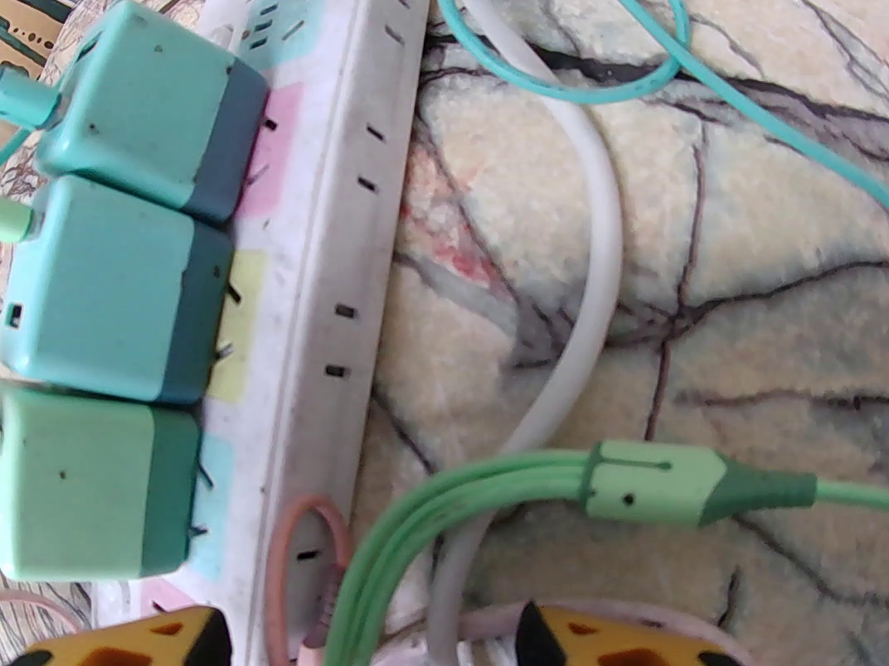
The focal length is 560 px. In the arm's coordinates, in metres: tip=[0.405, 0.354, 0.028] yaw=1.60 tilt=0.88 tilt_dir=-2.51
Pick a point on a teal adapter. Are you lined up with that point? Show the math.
Teal adapter: at (83, 490)
Spot straight below the gripper: (410, 586)
Error right in the image ~ -0.051 m
Error up in the image ~ 0.015 m
Image right, in the arm's axes = (cos(yaw), sin(yaw)) = (cos(1.60), sin(1.60)) = (-0.029, 1.000)
Image up, in the arm's axes = (-sin(yaw), cos(yaw)) = (-1.000, -0.029)
Move = error right * image right + error up * image up = -0.051 * (-0.029, 1.000) + 0.015 * (-1.000, -0.029) = (-0.014, -0.051) m
New position = tip + move = (0.405, 0.354) + (-0.014, -0.051) = (0.391, 0.303) m
Distance to move = sqrt((-0.014)**2 + (-0.051)**2) = 0.053 m
Lined up (within 0.02 m)? 0.053 >= 0.02, so no
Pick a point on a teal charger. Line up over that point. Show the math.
Teal charger: at (116, 287)
Spot straight below the gripper: (410, 586)
Error right in the image ~ -0.042 m
Error up in the image ~ 0.056 m
Image right, in the arm's axes = (cos(yaw), sin(yaw)) = (cos(1.60), sin(1.60)) = (-0.029, 1.000)
Image up, in the arm's axes = (-sin(yaw), cos(yaw)) = (-1.000, -0.029)
Move = error right * image right + error up * image up = -0.042 * (-0.029, 1.000) + 0.056 * (-1.000, -0.029) = (-0.055, -0.044) m
New position = tip + move = (0.405, 0.354) + (-0.055, -0.044) = (0.350, 0.310) m
Distance to move = sqrt((-0.055)**2 + (-0.044)**2) = 0.070 m
Lined up to begin with (within 0.02 m)? 0.070 >= 0.02, so no
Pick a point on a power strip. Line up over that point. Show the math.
Power strip: at (308, 1)
Spot straight below the gripper: (410, 586)
Error right in the image ~ -0.022 m
Error up in the image ~ 0.139 m
Image right, in the arm's axes = (cos(yaw), sin(yaw)) = (cos(1.60), sin(1.60)) = (-0.029, 1.000)
Image up, in the arm's axes = (-sin(yaw), cos(yaw)) = (-1.000, -0.029)
Move = error right * image right + error up * image up = -0.022 * (-0.029, 1.000) + 0.139 * (-1.000, -0.029) = (-0.138, -0.026) m
New position = tip + move = (0.405, 0.354) + (-0.138, -0.026) = (0.267, 0.328) m
Distance to move = sqrt((-0.138)**2 + (-0.026)**2) = 0.140 m
Lined up to begin with (within 0.02 m)? 0.140 >= 0.02, so no
